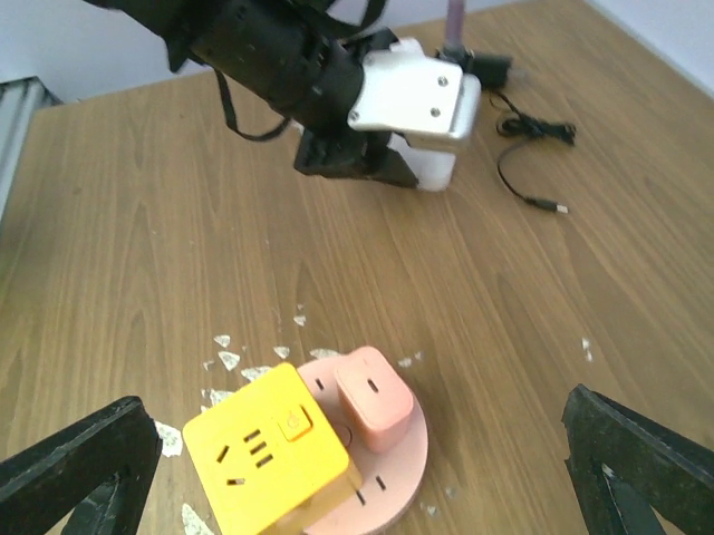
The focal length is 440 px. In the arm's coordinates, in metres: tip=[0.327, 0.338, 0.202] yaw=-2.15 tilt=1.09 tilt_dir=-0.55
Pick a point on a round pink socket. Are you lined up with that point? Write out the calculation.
Round pink socket: pixel (393, 474)
Going straight down, the gripper lands at: (379, 515)
Gap right in the picture ≈ 0.008 m
Gap up in the picture ≈ 0.019 m
Picture right, in the arm's axes = (cos(yaw), sin(yaw)) = (cos(-2.15), sin(-2.15)) = (-0.547, -0.837)
Picture up, in the arm's axes = (-sin(yaw), cos(yaw)) = (0.837, -0.547)
Move = gap right × picture right + gap up × picture up = 0.008 × (-0.547, -0.837) + 0.019 × (0.837, -0.547) = (0.012, -0.017) m
Goal = tip + move = (0.327, 0.338) + (0.012, -0.017) = (0.339, 0.321) m
Distance to move = √(0.012² + (-0.017)²) = 0.021 m
Lined up (within 0.02 m)? 0.021 ≥ 0.02, so no
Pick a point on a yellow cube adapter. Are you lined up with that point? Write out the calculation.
Yellow cube adapter: pixel (273, 465)
Going straight down, the gripper lands at: (379, 515)
Gap right in the picture ≈ -0.043 m
Gap up in the picture ≈ 0.013 m
Picture right, in the arm's axes = (cos(yaw), sin(yaw)) = (cos(-2.15), sin(-2.15)) = (-0.547, -0.837)
Picture up, in the arm's axes = (-sin(yaw), cos(yaw)) = (0.837, -0.547)
Move = gap right × picture right + gap up × picture up = -0.043 × (-0.547, -0.837) + 0.013 × (0.837, -0.547) = (0.034, 0.029) m
Goal = tip + move = (0.327, 0.338) + (0.034, 0.029) = (0.361, 0.367) m
Distance to move = √(0.034² + 0.029²) = 0.045 m
Lined up (within 0.02 m)? 0.045 ≥ 0.02, so no
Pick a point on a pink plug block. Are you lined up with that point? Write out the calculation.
Pink plug block: pixel (377, 400)
Going straight down, the gripper lands at: (379, 515)
Gap right in the picture ≈ 0.002 m
Gap up in the picture ≈ 0.045 m
Picture right, in the arm's axes = (cos(yaw), sin(yaw)) = (cos(-2.15), sin(-2.15)) = (-0.547, -0.837)
Picture up, in the arm's axes = (-sin(yaw), cos(yaw)) = (0.837, -0.547)
Move = gap right × picture right + gap up × picture up = 0.002 × (-0.547, -0.837) + 0.045 × (0.837, -0.547) = (0.037, -0.026) m
Goal = tip + move = (0.327, 0.338) + (0.037, -0.026) = (0.364, 0.312) m
Distance to move = √(0.037² + (-0.026)²) = 0.045 m
Lined up (within 0.02 m)? 0.045 ≥ 0.02, so no
